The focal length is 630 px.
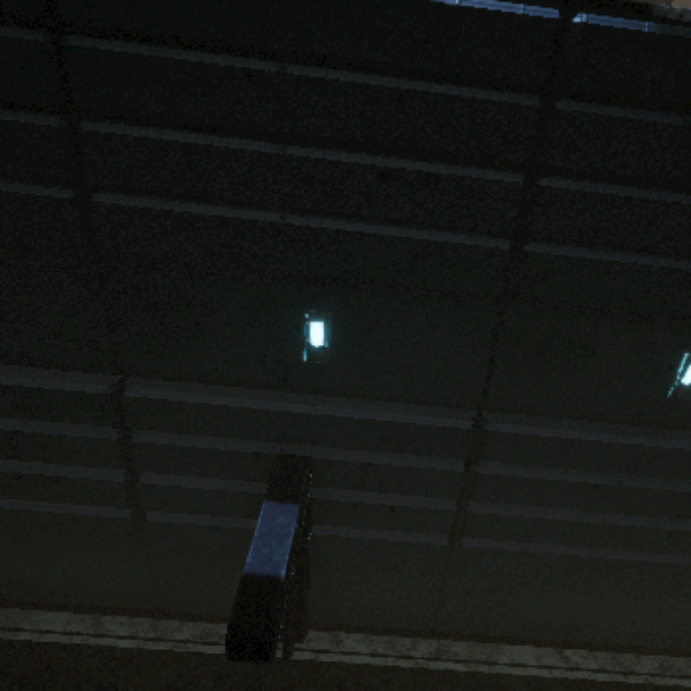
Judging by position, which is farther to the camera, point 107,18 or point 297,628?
point 297,628

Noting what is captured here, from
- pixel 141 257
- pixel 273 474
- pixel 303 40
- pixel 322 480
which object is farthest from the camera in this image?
pixel 322 480

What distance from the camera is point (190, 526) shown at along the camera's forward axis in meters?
12.1

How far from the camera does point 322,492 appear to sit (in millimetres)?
11503

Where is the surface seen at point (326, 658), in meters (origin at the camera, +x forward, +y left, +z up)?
(12.90, 0.35, -6.57)

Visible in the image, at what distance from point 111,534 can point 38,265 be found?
5.34 meters

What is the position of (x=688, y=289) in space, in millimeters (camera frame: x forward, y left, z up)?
(8788, -5027, 814)

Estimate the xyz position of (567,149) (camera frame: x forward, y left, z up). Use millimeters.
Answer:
(8076, -2901, 2516)

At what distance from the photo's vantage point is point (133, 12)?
797 centimetres

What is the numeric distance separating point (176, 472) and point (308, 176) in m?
5.86

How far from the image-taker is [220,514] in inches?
468

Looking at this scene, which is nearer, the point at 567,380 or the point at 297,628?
the point at 567,380

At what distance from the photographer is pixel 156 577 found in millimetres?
13246

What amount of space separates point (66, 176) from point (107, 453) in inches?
187

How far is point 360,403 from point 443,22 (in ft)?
18.9

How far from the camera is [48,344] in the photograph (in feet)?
34.9

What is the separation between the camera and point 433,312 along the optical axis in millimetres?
9653

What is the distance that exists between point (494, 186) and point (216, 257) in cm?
401

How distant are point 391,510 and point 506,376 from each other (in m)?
3.40

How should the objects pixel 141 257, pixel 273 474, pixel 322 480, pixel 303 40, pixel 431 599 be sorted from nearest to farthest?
pixel 303 40 < pixel 141 257 < pixel 273 474 < pixel 322 480 < pixel 431 599

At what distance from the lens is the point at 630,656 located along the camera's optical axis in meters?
13.0

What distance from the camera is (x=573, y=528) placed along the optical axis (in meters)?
11.3
